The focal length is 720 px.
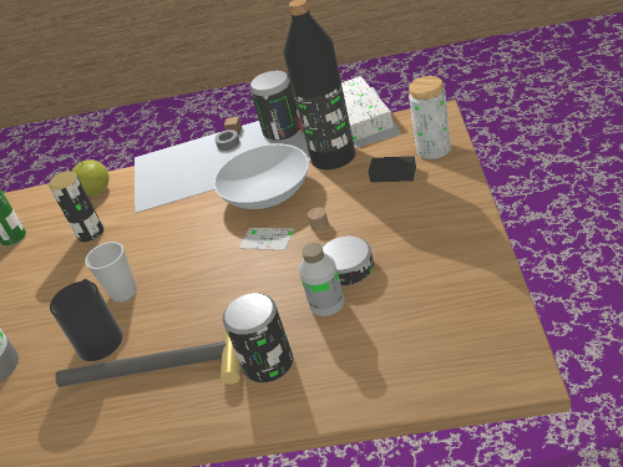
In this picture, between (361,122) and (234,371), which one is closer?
(234,371)

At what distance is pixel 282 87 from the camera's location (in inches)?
55.79

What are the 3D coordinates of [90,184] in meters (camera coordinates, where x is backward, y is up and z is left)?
(-1.432, 0.097, 0.441)

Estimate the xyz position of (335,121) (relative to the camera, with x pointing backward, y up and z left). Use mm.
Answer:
(-1306, 202, -44)

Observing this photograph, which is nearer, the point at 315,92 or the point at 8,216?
the point at 315,92

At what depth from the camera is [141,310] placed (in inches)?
46.27

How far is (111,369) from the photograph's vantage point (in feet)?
3.463

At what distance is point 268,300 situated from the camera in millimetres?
969

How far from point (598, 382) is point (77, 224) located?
1.424 m

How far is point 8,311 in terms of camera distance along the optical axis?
124.6cm

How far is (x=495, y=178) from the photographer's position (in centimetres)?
272.2

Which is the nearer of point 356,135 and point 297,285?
point 297,285

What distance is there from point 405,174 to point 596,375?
1.047 meters

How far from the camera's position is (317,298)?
1057mm

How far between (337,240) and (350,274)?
0.245 ft

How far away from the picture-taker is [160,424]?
0.988 meters

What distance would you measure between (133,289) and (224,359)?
0.884 ft
